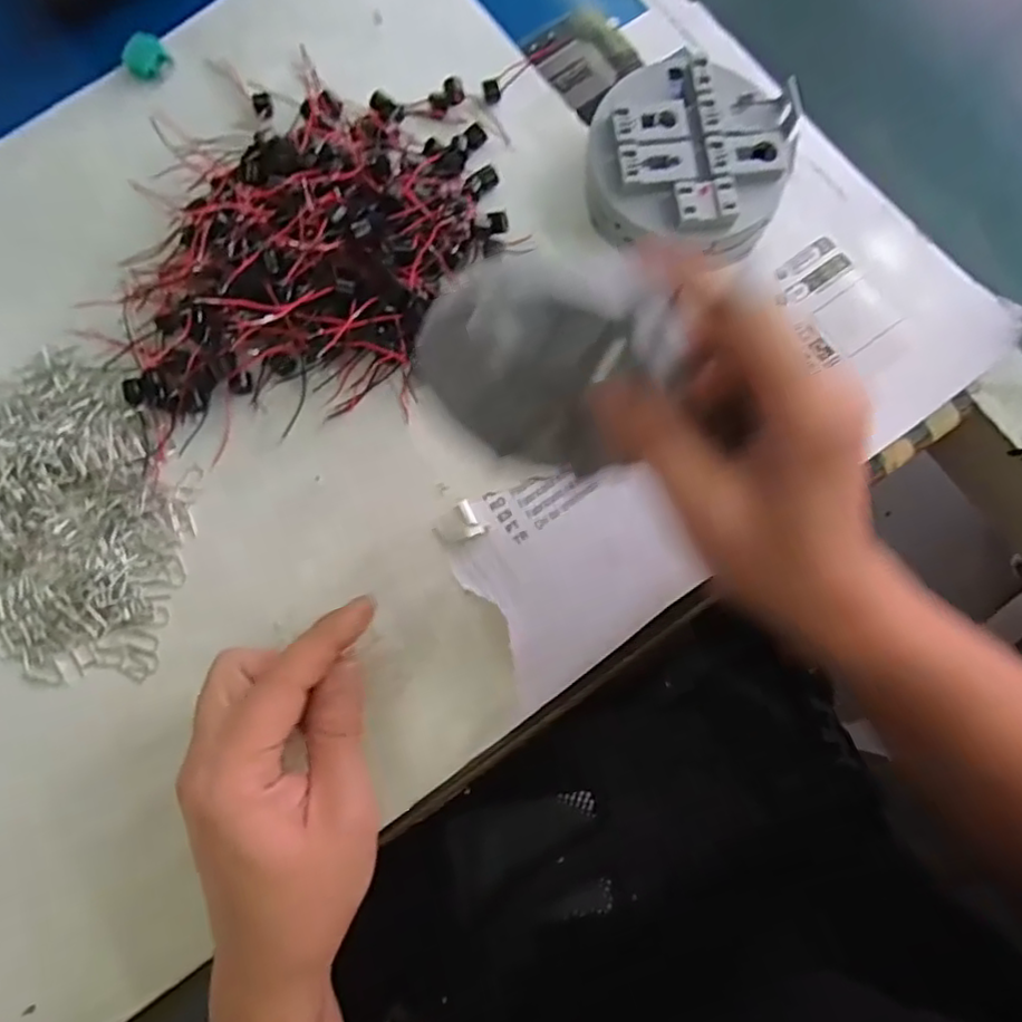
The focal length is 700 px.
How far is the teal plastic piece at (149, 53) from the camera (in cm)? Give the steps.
Edge pixels: (126, 42), (163, 73)
Physical size ≈ 2.9 cm
Size in the image = √((163 − 126)² + (73 − 42)²) = 48 px
Distance from the camera = focal length × physical size ÷ size in the image = 700 × 2.9 ÷ 48 = 42.3 cm
